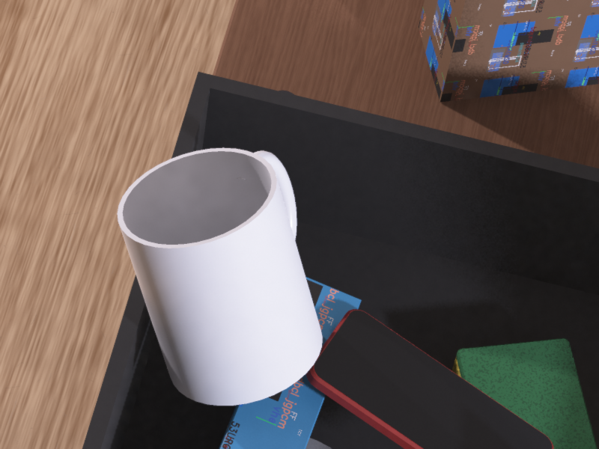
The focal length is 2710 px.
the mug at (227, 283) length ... 0.5 feet
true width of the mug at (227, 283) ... 0.3 feet
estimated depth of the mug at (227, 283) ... 4.8 feet
